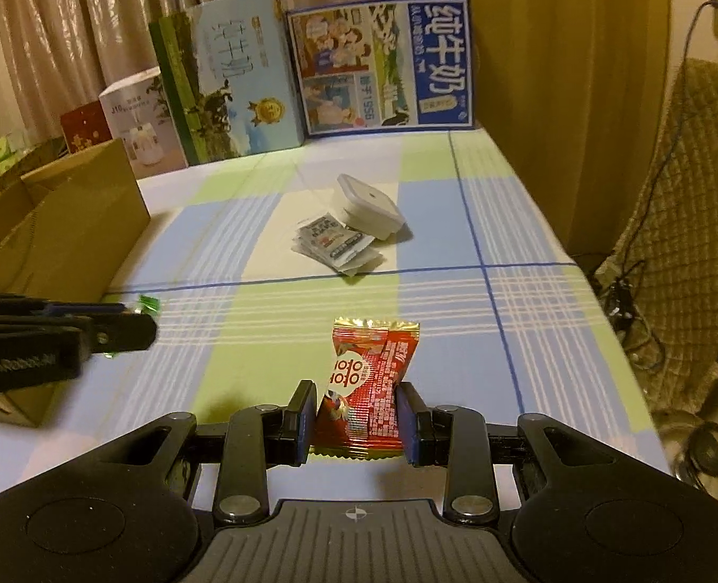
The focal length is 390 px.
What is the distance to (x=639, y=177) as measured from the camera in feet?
2.395

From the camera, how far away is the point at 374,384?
5.56 inches

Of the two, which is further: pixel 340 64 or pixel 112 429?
pixel 340 64

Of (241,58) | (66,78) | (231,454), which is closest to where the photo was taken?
(231,454)

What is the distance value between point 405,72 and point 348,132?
13.9cm

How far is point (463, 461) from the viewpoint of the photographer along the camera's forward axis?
7.2cm

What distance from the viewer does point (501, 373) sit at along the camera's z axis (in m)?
0.251

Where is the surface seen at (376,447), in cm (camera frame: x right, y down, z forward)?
(0.6, 5.4, 13.1)

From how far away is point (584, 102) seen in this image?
63.4cm

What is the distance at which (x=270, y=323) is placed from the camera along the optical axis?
31.6cm

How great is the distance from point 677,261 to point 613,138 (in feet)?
0.973

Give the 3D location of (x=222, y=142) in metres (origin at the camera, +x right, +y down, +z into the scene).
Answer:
(-0.225, -0.247, 0.597)

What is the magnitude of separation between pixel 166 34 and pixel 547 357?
64.7 centimetres

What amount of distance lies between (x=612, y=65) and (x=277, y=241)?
0.730m

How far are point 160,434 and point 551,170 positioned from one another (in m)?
0.848

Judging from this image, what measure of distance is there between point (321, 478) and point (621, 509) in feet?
0.619

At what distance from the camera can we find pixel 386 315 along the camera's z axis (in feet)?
1.013

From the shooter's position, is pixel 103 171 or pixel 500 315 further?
pixel 103 171

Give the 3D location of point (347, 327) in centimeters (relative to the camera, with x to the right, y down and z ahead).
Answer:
(-0.5, 1.5, 16.4)

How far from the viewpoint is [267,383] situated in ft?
0.883

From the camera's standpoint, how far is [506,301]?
303mm

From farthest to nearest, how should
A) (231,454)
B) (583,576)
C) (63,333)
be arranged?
(63,333), (231,454), (583,576)

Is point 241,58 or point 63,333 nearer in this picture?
point 63,333
